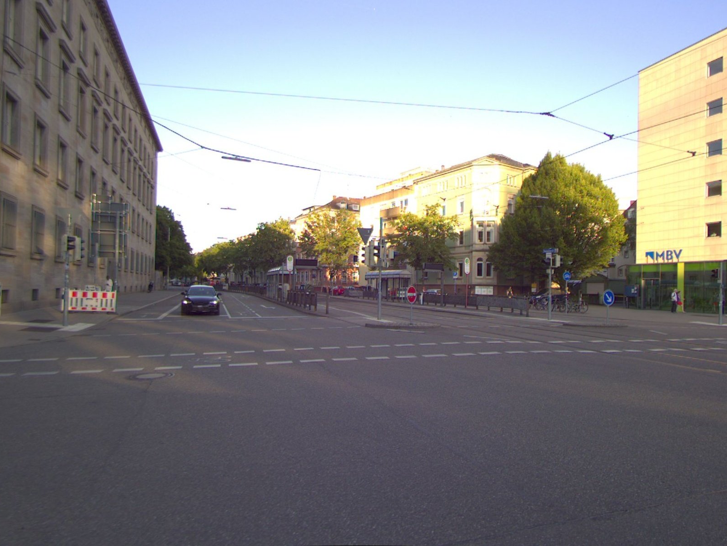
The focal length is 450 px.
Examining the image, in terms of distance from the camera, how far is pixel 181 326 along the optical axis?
15127 mm

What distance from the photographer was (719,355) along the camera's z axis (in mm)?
10256

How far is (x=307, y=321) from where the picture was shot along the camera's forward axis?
55.4 feet

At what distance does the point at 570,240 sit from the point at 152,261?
54695mm

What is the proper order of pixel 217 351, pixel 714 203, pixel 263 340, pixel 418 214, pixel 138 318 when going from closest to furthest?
pixel 217 351, pixel 263 340, pixel 138 318, pixel 714 203, pixel 418 214

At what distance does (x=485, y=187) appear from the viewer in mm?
54638

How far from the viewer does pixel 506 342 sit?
11.6 metres

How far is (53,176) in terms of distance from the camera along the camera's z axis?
78.8 ft

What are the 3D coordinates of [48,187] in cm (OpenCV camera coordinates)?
(-1651, -429, 2343)

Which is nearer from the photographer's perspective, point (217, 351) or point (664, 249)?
point (217, 351)

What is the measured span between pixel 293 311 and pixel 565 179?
118ft

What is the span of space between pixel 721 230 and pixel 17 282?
4818 cm

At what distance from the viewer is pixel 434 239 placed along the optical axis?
53.2m

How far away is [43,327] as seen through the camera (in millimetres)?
13900

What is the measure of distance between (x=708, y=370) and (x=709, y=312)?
89.0 ft

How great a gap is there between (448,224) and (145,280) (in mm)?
39898

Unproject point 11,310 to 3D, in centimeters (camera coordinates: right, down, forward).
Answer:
(-1387, 143, 1753)

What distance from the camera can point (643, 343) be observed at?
12.2m

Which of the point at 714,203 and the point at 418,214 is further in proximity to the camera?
the point at 418,214

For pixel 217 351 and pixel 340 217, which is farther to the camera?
pixel 340 217

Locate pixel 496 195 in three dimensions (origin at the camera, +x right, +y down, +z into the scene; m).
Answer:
(16.06, -8.95, 54.26)

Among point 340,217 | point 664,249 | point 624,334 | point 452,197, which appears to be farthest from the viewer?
point 340,217

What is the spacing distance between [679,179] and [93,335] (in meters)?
46.6
